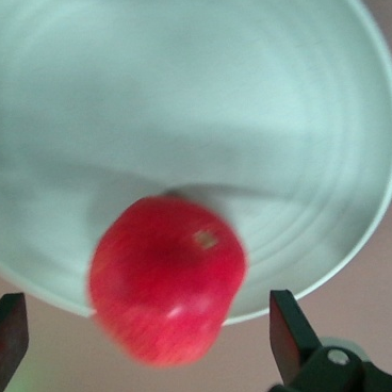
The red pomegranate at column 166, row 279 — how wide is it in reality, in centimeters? I'd put it at 6.2 cm.
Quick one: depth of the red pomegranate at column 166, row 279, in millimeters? 161 mm, roughly.
